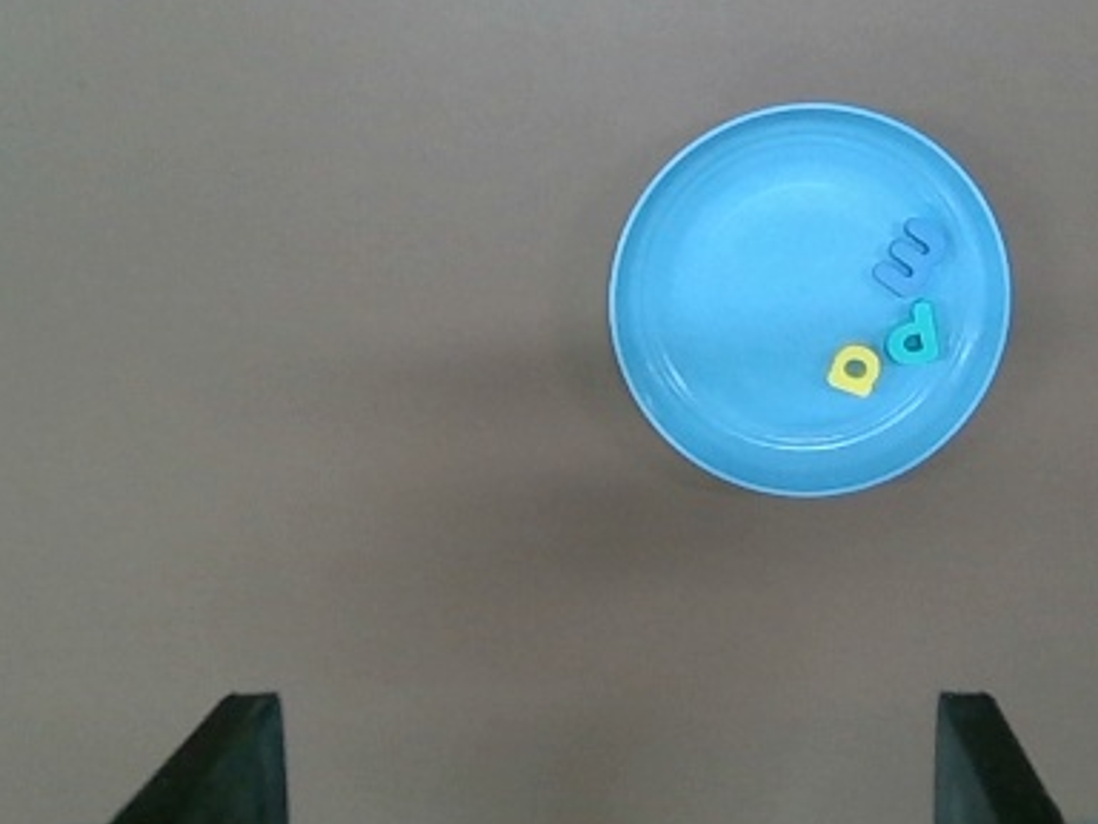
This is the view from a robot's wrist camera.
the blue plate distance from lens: 558 millimeters.
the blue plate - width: 196 millimeters.
